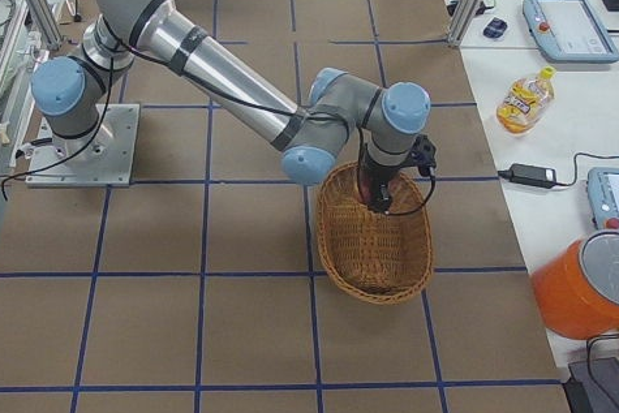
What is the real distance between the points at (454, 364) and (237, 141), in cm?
71.3
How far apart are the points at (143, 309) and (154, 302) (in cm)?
2.5
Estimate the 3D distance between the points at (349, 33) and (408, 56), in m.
0.187
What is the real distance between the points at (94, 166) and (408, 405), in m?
0.881
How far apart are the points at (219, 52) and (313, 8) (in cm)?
88.7
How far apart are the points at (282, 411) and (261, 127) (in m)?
0.545
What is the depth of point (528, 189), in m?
1.251
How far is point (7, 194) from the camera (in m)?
1.172
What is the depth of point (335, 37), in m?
1.421
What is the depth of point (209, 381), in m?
0.951
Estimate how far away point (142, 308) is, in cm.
102.6
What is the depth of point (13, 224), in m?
1.120
